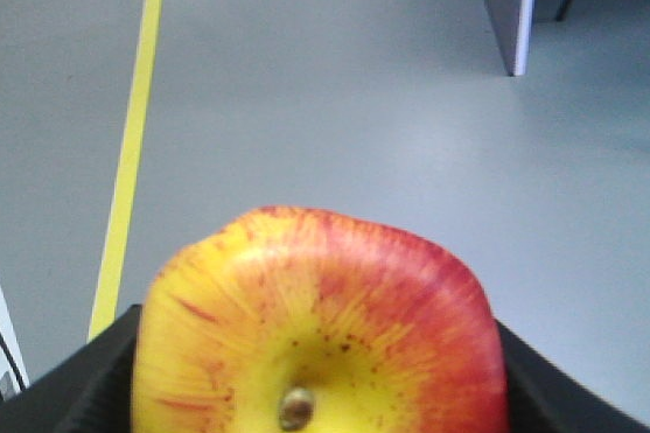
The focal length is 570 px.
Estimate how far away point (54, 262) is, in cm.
144.4
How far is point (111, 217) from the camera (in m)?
1.49
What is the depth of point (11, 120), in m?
1.75
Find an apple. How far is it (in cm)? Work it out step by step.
Location: (320, 364)
Opposite edges: (135, 354), (502, 354)
Size in pixels = 502 - 135 = 367 px
Physical size: about 6.1 cm
Distance = focal length * physical size / size in pixels = 570 * 6.1 / 367 = 9.5 cm
